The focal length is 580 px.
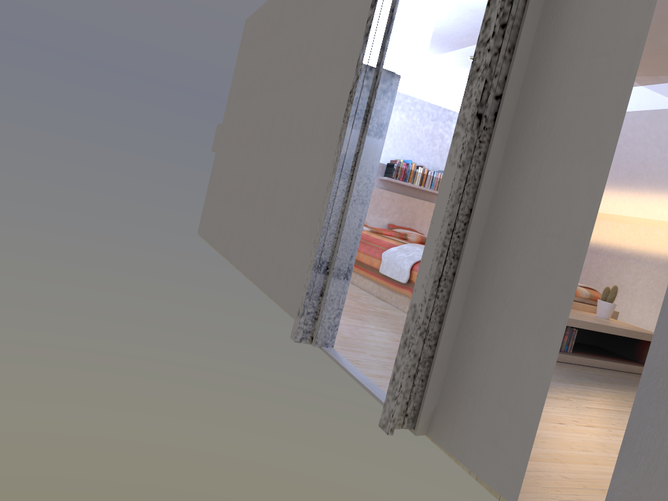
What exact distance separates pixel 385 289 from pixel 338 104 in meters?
1.90

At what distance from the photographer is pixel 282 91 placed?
4.39 m

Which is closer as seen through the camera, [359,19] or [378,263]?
[359,19]

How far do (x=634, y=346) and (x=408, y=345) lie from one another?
337 centimetres

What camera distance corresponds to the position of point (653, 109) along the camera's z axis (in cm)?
531

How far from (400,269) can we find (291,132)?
4.33 ft

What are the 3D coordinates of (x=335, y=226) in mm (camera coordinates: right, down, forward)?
(8, -113, 2682)

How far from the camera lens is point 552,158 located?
165 centimetres

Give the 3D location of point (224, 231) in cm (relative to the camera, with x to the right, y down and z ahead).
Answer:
(-101, -18, 530)

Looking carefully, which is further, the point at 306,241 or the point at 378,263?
the point at 378,263

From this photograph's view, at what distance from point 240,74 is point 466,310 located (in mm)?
4812

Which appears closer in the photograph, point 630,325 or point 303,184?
point 303,184

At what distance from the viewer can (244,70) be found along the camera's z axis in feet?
19.2

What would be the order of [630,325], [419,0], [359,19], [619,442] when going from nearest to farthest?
[619,442], [419,0], [359,19], [630,325]

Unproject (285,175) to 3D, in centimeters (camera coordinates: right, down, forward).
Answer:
(-33, -51, 392)

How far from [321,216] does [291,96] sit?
176 cm

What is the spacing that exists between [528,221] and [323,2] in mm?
2777

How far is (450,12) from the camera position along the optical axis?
4.64m

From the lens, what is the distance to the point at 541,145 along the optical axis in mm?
1700

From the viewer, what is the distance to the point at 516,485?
154cm

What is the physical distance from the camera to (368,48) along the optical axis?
261 cm

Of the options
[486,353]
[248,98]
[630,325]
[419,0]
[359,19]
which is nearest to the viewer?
[486,353]

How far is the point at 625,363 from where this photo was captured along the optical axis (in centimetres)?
416
